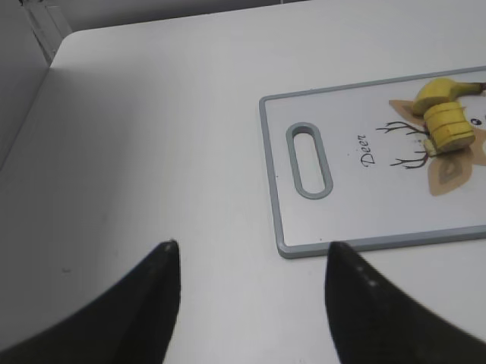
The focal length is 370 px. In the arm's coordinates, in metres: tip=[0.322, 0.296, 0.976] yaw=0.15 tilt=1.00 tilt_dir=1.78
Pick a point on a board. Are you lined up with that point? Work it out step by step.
Board: pixel (364, 190)
Spot straight below the gripper: below the image
Gap right in the image ≈ 0.103 m
Gap up in the image ≈ 0.167 m
Image right, in the arm's axes = (cos(yaw), sin(yaw)) = (cos(0.15), sin(0.15)) = (0.989, 0.149)
Image up, in the arm's axes = (-sin(yaw), cos(yaw)) = (-0.149, 0.989)
Move = gap right × image right + gap up × image up = 0.103 × (0.989, 0.149) + 0.167 × (-0.149, 0.989) = (0.077, 0.181) m
Target = tip + move = (0.322, 0.296) + (0.077, 0.181) = (0.399, 0.477) m
Distance to move = √(0.077² + 0.181²) = 0.197 m
Lined up (within 0.02 m)? 0.197 ≥ 0.02, so no
